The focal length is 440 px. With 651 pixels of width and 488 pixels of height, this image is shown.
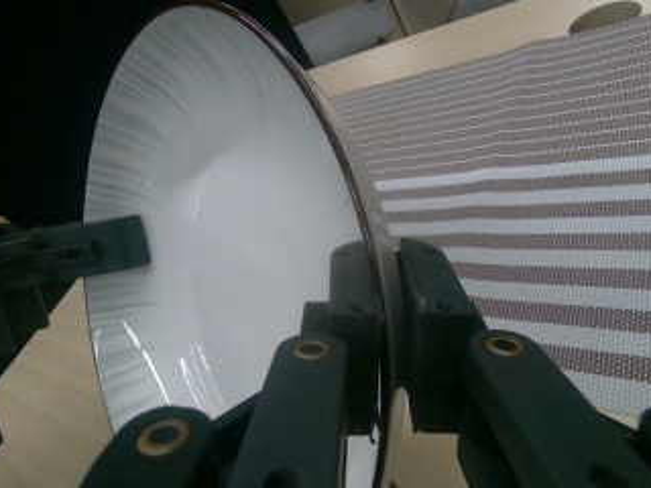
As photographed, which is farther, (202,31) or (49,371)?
(49,371)

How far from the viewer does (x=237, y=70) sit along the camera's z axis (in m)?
0.147

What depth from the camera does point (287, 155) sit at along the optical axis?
0.155 meters

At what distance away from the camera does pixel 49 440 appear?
370 mm

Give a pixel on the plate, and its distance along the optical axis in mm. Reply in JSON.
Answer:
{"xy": [218, 222], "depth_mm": 189}

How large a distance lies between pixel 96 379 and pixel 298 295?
12.17 inches

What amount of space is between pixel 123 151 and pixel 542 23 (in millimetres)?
372

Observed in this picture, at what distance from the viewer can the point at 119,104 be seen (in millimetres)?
187

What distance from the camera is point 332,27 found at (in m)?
2.129

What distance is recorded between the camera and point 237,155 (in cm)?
17.6

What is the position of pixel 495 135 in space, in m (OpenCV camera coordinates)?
(0.126, -0.080, 0.321)

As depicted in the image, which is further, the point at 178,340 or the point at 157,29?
the point at 178,340

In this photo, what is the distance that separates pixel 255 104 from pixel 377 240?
0.293 ft

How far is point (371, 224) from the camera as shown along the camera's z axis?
8.7cm

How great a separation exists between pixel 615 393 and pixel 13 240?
0.268 metres

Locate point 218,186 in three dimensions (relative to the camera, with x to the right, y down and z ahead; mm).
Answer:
(-44, -24, 186)

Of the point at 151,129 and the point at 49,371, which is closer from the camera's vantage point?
the point at 151,129

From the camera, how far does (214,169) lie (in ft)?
0.606
